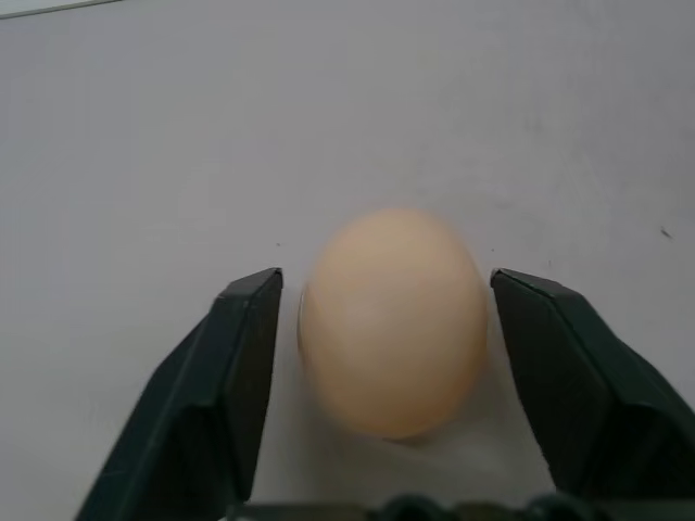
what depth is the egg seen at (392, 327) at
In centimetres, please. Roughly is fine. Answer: approximately 8 cm
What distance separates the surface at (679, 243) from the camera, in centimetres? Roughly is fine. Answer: approximately 11 cm
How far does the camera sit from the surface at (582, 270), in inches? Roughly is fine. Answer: approximately 4 in
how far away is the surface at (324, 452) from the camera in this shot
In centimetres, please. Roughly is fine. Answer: approximately 9 cm
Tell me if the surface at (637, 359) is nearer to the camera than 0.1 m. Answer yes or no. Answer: yes
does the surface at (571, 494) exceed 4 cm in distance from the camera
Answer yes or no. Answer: yes
